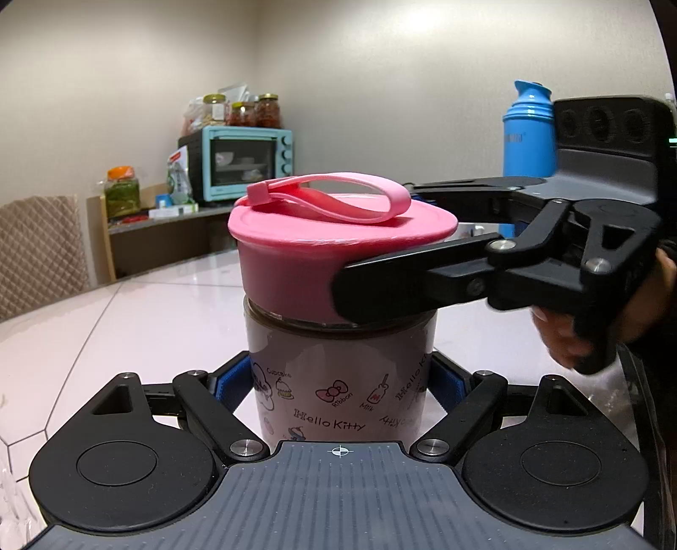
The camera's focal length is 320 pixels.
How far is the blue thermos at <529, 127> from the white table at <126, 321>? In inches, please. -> The real-world distance between the blue thermos at <529, 127> and the white table at <126, 321> is approximately 25.2 in.
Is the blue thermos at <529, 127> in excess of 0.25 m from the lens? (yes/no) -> yes
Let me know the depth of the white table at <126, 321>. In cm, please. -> Seen from the camera, the white table at <126, 321> lies at a depth of 32.6 cm.
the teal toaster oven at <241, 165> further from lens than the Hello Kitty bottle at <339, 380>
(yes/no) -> yes
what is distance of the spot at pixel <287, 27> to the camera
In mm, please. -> From where the picture was taken, the spot at pixel <287, 27> is about 1150 mm away.
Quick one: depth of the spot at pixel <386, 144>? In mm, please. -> In this image, the depth of the spot at pixel <386, 144> is roughly 1068 mm.
